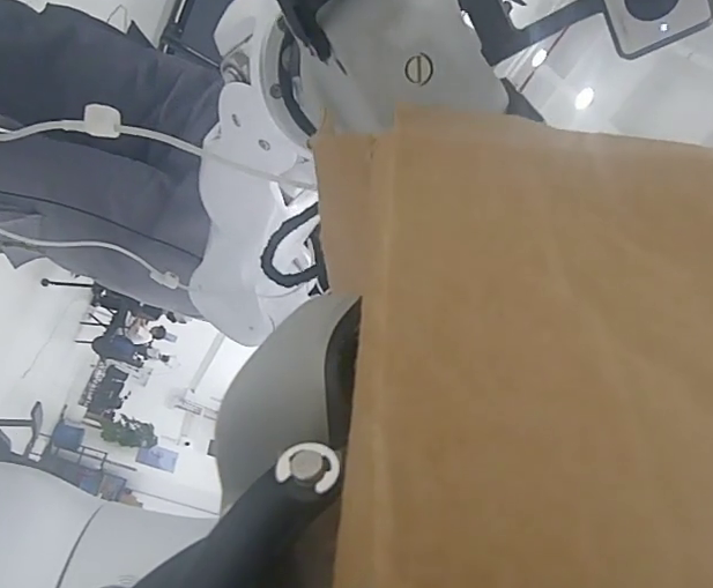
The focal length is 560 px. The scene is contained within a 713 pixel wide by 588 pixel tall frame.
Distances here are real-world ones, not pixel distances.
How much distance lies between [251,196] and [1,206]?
26.91 inches

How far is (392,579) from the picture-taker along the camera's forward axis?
0.182 feet

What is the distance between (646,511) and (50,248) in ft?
3.177

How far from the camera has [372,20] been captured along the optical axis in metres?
0.155

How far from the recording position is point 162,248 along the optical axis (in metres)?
0.862

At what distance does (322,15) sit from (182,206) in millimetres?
776

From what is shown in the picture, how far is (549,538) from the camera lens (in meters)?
0.059

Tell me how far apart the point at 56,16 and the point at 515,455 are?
1132mm

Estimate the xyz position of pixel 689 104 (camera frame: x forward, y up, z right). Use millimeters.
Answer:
(5891, 2018, 3536)

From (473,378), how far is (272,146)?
0.248 m

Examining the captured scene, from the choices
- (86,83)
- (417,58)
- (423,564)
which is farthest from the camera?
(86,83)

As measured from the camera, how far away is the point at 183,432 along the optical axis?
5.355 meters

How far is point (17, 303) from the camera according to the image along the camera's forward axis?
10.610ft

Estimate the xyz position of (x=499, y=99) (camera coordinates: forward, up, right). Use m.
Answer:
(0.175, 0.059, 0.044)

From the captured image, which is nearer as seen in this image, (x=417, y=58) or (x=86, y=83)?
(x=417, y=58)

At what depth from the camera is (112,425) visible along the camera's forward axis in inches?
198.11

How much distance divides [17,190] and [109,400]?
15.796ft

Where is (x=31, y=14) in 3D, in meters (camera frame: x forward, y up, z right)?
(0.944, 0.458, -0.533)

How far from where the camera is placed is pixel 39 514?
0.363m

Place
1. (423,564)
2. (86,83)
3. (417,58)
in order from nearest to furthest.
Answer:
(423,564), (417,58), (86,83)

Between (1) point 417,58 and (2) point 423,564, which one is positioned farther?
(1) point 417,58

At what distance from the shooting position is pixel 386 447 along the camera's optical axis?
66 millimetres
